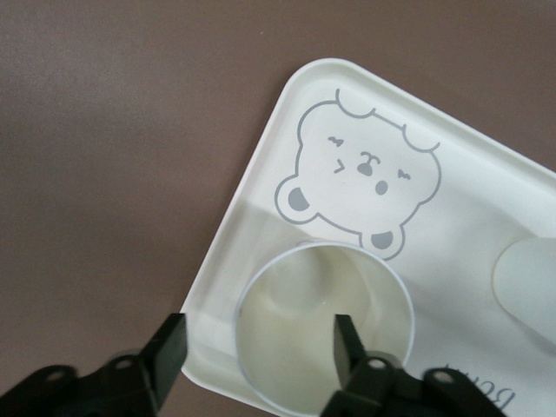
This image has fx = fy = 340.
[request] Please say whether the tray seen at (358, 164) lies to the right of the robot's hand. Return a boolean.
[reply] true
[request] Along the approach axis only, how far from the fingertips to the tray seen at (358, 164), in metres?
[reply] 0.061 m
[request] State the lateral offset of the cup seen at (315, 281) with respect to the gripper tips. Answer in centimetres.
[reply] 3.3 cm right
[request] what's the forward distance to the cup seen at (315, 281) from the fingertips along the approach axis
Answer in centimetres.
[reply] 5.4 cm
